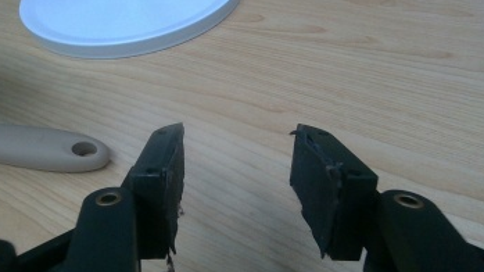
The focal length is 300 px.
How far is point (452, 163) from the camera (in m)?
0.153
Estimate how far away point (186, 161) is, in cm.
16.6
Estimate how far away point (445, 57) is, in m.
0.202
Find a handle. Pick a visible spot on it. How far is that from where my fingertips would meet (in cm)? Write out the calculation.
Where the fingertips would meet: at (232, 153), depth ≈ 11.2 cm
Handle: at (36, 147), depth ≈ 16.0 cm
Ahead = object depth - fingertip depth = 16.0 - 11.2 = 4.8 cm
Right of the fingertips ≈ -10.1 cm
Down from the fingertips ≈ 0.0 cm
Straight-line distance = √(ahead² + right² + down²) = √(4.8² + (-10.1)² + 0.0²) = 11.2 cm
